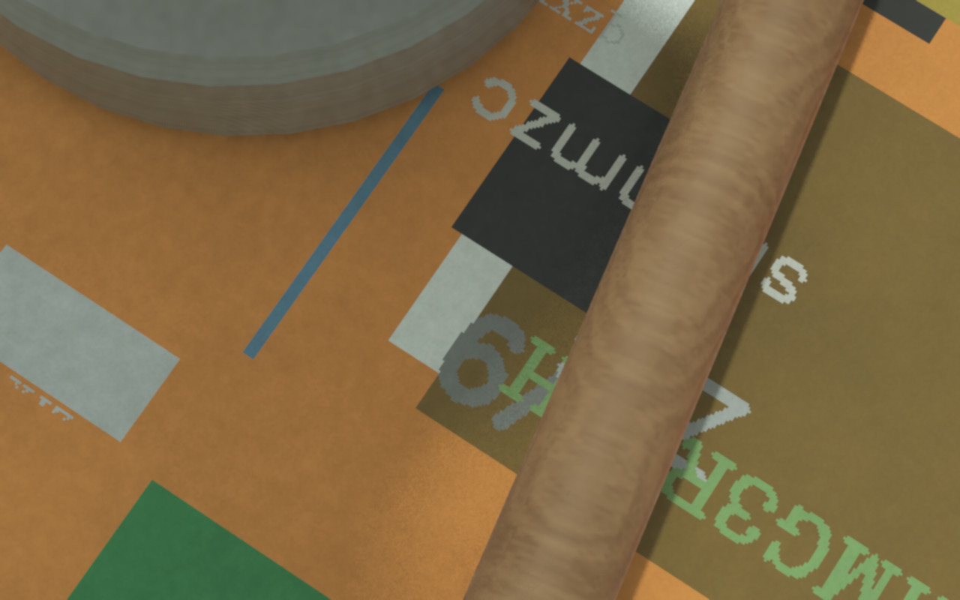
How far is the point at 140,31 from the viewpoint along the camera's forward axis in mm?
400

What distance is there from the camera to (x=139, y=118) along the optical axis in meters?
0.427

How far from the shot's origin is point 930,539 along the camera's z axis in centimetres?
41.1

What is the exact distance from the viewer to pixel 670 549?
0.411 m

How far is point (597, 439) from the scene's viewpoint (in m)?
0.390

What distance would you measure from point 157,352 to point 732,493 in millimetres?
111

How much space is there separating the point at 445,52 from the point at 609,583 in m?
0.104

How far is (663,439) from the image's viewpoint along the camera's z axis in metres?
0.395

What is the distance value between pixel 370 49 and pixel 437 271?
0.156ft

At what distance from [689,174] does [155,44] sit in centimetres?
9.9

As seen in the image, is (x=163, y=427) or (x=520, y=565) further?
(x=163, y=427)

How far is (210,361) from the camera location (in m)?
0.420

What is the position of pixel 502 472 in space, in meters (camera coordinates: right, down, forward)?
(0.004, 0.032, 0.414)

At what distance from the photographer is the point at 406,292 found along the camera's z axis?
424 millimetres

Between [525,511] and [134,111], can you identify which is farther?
[134,111]

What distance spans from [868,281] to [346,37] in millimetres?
110

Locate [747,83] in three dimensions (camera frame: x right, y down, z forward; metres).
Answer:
(0.049, -0.040, 0.408)

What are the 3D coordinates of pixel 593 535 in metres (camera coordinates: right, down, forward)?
(0.020, 0.041, 0.387)

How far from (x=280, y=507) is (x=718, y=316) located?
3.49 inches

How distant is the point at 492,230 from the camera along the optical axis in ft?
1.400
